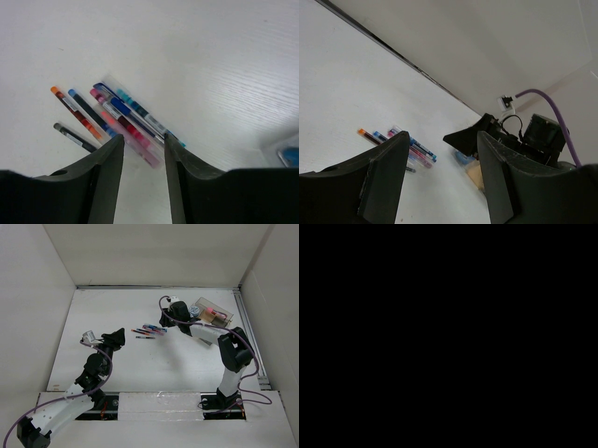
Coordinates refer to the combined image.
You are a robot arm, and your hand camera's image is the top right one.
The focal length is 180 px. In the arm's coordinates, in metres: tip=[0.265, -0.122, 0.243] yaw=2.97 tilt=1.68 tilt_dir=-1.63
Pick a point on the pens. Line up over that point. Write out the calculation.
Pens: pixel (418, 152)
Going straight down, the gripper lands at: (327, 212)
Gap right in the picture ~ 0.136 m
Gap up in the picture ~ 0.174 m
Picture right, in the arm's axes = (cos(yaw), sin(yaw)) = (cos(2.97), sin(2.97)) = (-0.985, 0.171)
Picture up, in the arm's axes = (-sin(yaw), cos(yaw)) = (-0.171, -0.985)
Move = gap right * picture right + gap up * picture up = 0.136 * (-0.985, 0.171) + 0.174 * (-0.171, -0.985) = (-0.164, -0.148) m
Target = tip + move = (0.265, -0.122) + (-0.164, -0.148) = (0.101, -0.270) m
Length of the move = sqrt((-0.164)**2 + (-0.148)**2) = 0.221 m
Lined up already (within 0.02 m)? 0.221 >= 0.02, so no
